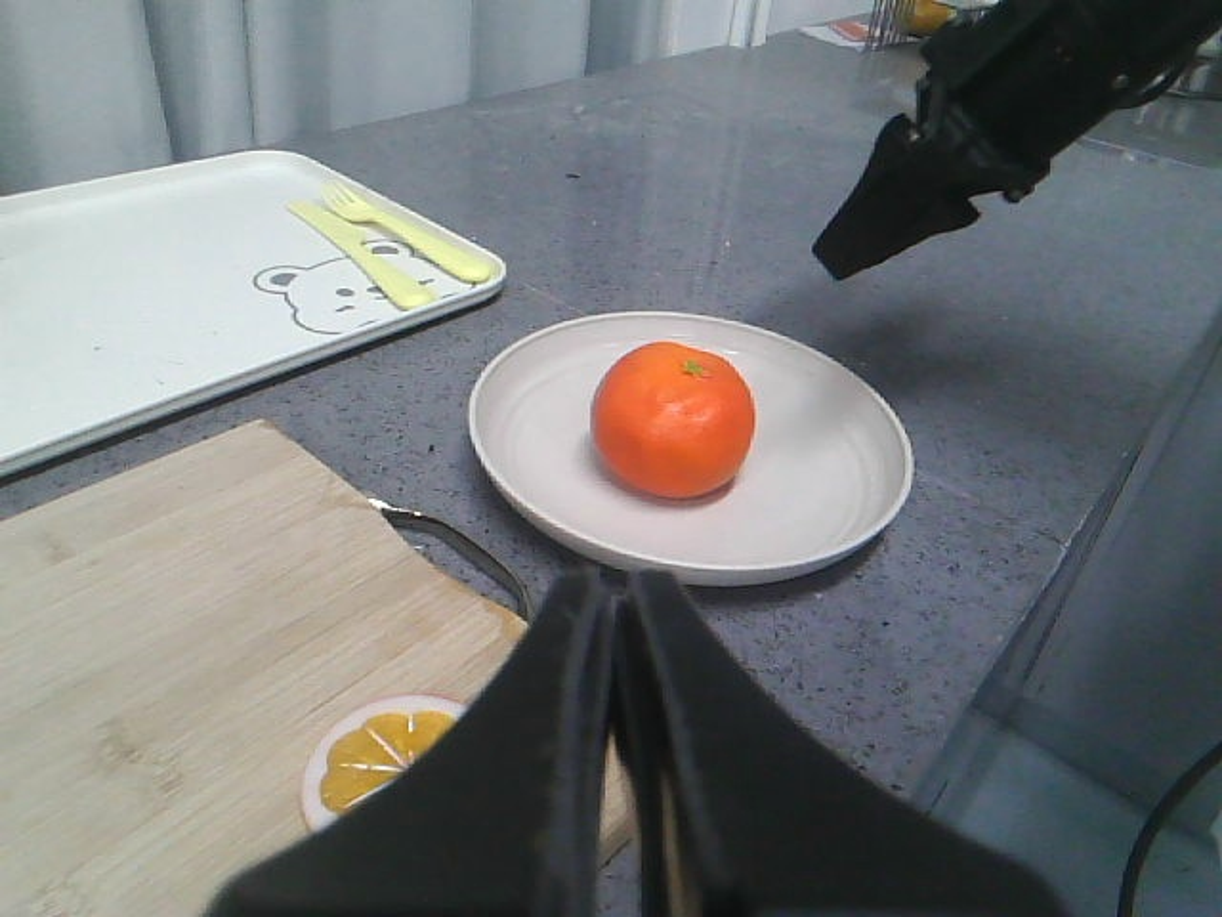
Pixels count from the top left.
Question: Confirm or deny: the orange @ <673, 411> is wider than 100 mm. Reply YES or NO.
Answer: NO

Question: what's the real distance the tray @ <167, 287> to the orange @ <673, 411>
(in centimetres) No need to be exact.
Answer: 32 cm

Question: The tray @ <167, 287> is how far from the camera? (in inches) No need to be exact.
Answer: 21 in

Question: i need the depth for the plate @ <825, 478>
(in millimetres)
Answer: 434 mm

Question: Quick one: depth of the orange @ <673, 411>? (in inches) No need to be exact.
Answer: 15 in

